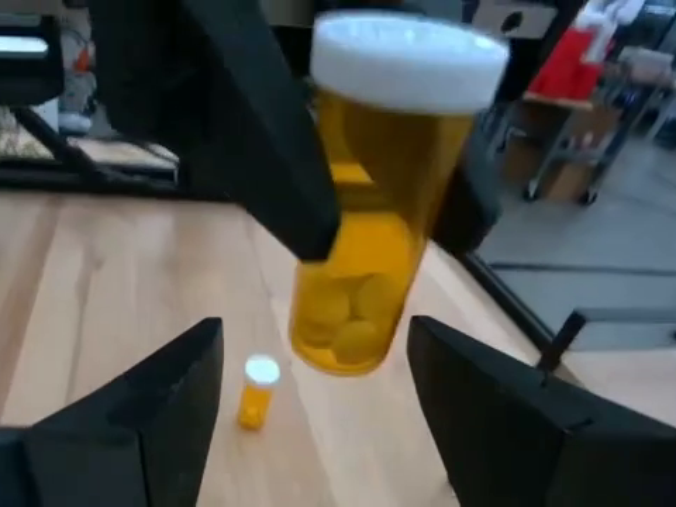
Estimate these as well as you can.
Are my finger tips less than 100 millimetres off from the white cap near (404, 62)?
yes
